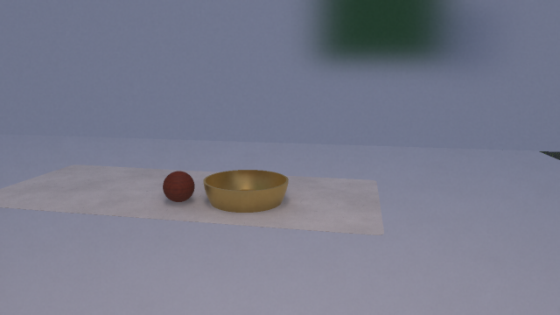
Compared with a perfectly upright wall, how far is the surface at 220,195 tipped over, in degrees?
12
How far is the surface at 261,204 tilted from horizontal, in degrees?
70
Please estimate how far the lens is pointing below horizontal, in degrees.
12
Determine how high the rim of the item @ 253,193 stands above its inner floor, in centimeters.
3
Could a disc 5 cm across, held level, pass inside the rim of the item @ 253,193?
Yes
